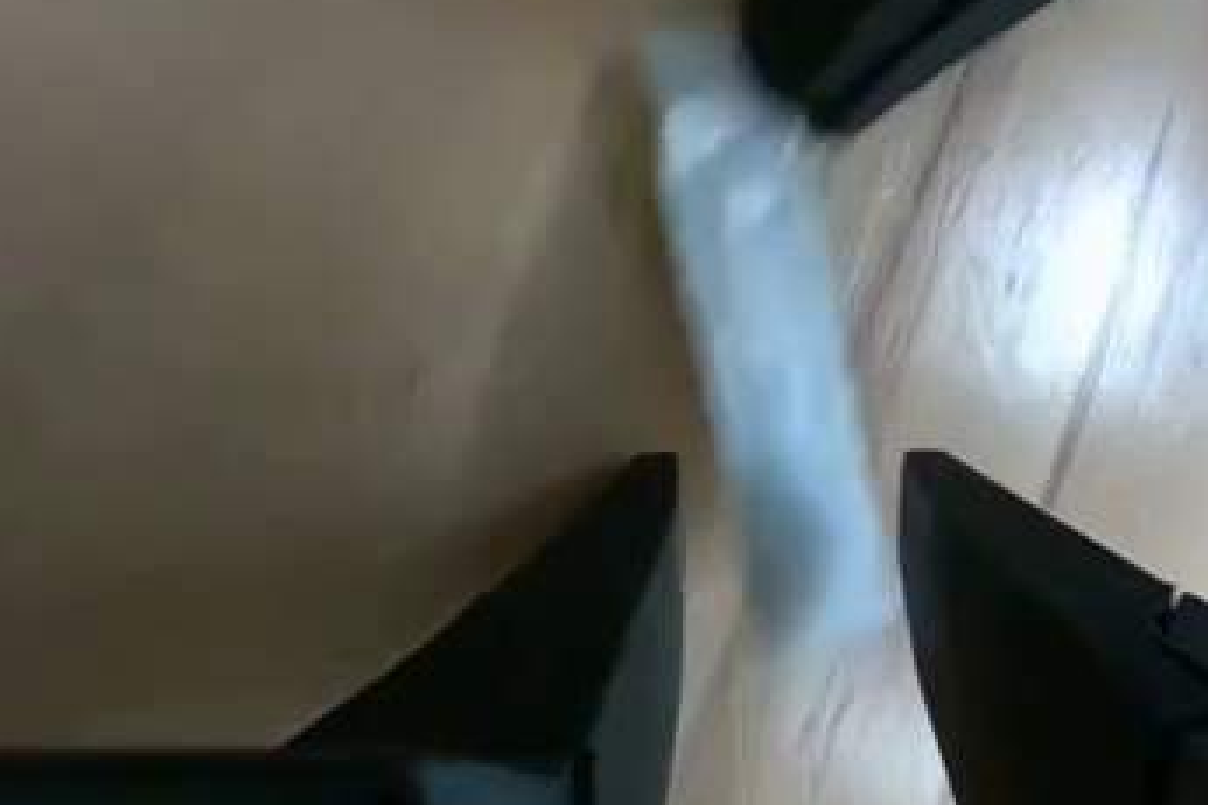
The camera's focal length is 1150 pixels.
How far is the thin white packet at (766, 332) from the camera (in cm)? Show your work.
Physical size: about 6.7 cm
Edge pixels: (714, 34), (822, 647)
Apparent size = sqrt((822 - 714)^2 + (647 - 34)^2) = 622 px
Distance from the camera = focal length * physical size / apparent size = 1150 * 6.7 / 622 = 12.4 cm
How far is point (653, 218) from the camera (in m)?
0.110
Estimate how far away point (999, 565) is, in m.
0.081
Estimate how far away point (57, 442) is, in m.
0.078
